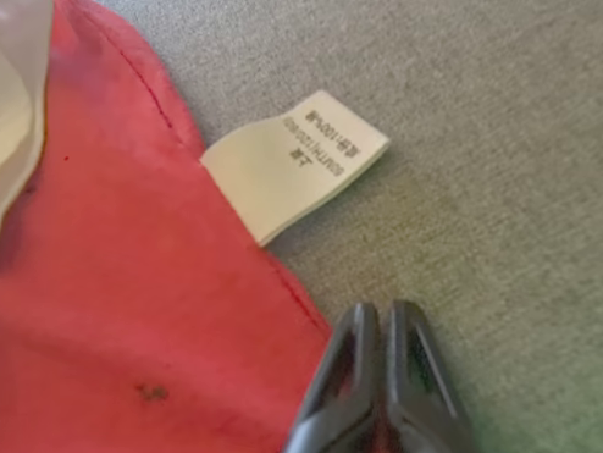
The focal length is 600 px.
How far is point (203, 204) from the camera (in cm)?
12.0
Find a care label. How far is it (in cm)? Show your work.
Location: (293, 161)
Edge pixels: (230, 202), (353, 111)
Size in pixels = √((353 - 230)² + (202 - 111)²) = 153 px
True size ≈ 3.0 cm
Distance = focal length · true size / size in pixels = 600 · 3.0 / 153 = 11.8 cm
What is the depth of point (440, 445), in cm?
7.2
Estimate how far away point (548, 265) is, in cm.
9.3
